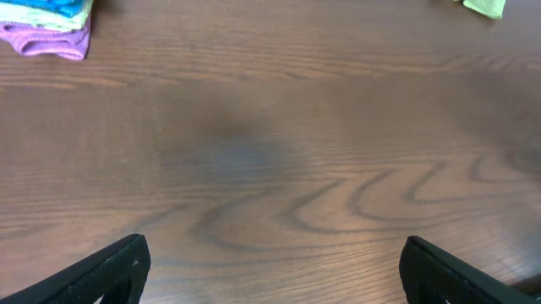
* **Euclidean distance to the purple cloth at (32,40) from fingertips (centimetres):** 43.6
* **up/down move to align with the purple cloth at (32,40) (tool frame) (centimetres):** 4.7 up
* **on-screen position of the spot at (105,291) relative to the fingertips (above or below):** below
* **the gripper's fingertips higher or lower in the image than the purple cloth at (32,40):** lower
